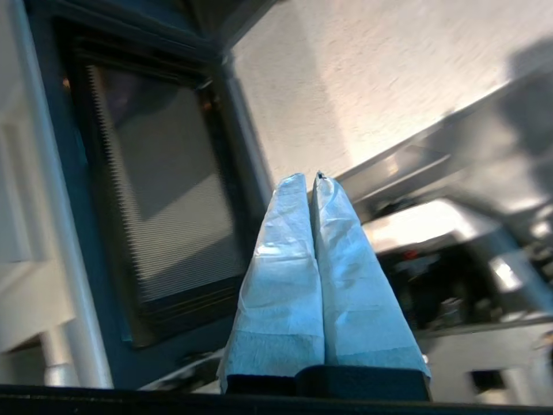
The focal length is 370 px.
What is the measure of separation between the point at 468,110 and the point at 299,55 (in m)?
0.22

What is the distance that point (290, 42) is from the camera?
0.49 m

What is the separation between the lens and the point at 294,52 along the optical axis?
1.603 feet

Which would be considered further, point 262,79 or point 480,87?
point 262,79

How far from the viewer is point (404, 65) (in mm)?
414

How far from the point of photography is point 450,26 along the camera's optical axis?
386 millimetres

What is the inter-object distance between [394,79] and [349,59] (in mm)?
63

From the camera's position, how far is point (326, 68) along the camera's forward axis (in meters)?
0.46

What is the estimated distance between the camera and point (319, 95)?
0.47 m

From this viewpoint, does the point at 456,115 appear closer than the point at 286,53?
Yes

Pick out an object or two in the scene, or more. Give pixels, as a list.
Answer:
- open door [160, 202]

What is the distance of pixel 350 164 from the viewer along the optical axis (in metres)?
0.45

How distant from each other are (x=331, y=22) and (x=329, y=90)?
0.08 meters

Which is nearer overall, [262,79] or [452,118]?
[452,118]

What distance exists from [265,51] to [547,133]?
34.9 centimetres

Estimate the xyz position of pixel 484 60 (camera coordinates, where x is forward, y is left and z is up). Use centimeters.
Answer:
(37.1, -20.8, 14.7)

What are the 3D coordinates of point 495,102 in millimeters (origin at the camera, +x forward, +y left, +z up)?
(370, -218, 104)

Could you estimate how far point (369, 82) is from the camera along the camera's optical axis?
0.43 meters
